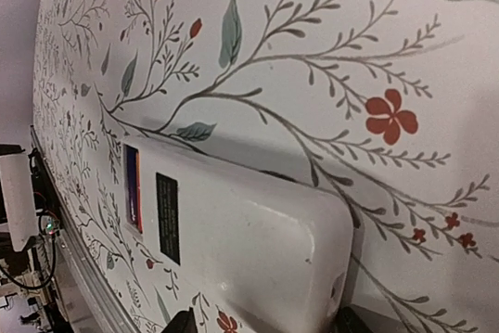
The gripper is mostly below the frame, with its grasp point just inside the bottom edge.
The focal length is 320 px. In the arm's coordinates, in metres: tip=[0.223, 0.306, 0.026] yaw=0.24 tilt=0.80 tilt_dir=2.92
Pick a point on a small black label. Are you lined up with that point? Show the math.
Small black label: pixel (167, 186)
Going straight down, the gripper lands at: (264, 325)
Gap right in the image ≈ -0.049 m
Gap up in the image ≈ 0.040 m
Image right, in the arm's axes = (cos(yaw), sin(yaw)) = (cos(0.24), sin(0.24)) = (0.971, 0.238)
Image up, in the arm's axes = (-sin(yaw), cos(yaw)) = (-0.238, 0.971)
Move = gap right × image right + gap up × image up = -0.049 × (0.971, 0.238) + 0.040 × (-0.238, 0.971) = (-0.057, 0.027) m
Target = tip + move = (0.223, 0.306) + (-0.057, 0.027) = (0.166, 0.333) m
Length of the move = √((-0.057)² + 0.027²) = 0.063 m
Lined up (within 0.02 m)? 0.063 ≥ 0.02, so no
